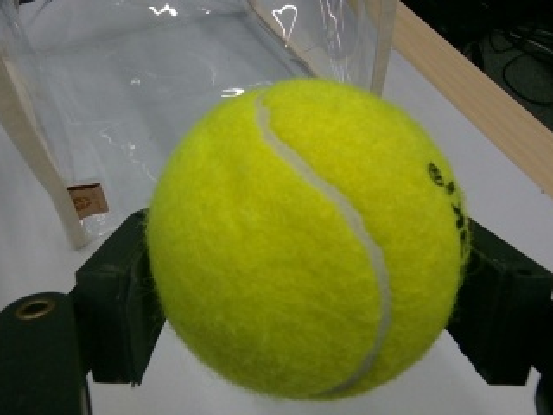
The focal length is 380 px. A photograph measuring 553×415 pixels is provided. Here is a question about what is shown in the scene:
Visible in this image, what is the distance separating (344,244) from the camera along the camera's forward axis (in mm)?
55

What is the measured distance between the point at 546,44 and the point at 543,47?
33 mm

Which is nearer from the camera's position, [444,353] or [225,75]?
[444,353]

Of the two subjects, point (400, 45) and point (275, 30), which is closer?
point (275, 30)

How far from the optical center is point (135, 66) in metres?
0.342

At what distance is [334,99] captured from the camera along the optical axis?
2.52 inches

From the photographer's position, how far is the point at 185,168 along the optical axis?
63mm

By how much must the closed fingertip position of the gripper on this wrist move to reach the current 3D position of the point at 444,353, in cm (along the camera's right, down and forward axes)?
(10.2, 8.6, 12.9)

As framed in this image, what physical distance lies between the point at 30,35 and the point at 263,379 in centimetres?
40.3

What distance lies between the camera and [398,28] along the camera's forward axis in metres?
0.457

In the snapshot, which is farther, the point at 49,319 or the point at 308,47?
the point at 308,47

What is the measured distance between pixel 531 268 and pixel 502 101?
410 millimetres

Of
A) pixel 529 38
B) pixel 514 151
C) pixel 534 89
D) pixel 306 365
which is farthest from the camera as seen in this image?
pixel 529 38

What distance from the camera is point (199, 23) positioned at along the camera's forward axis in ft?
1.258

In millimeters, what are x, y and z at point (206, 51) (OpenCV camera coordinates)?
(-68, -153, 363)

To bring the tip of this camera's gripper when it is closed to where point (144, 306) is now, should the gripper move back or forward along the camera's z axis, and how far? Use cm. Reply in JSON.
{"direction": "back", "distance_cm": 3.7}

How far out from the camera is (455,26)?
56.68 inches

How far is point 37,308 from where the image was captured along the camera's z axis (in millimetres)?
64

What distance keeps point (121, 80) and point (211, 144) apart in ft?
1.033

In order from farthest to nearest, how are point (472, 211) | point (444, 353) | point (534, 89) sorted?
point (534, 89)
point (472, 211)
point (444, 353)

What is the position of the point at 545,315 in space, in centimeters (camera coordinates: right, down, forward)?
(5.0, 2.0, 7.1)

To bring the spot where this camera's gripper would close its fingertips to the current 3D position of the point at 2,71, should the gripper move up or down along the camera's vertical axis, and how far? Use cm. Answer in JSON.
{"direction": "up", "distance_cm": 5.8}

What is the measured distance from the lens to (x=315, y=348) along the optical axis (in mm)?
58

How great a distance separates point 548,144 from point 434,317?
41.1 cm

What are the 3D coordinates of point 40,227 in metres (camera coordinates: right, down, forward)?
(-0.162, 0.014, 0.251)

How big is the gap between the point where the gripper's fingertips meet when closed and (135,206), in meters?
0.188

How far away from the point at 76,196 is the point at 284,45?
0.259 metres
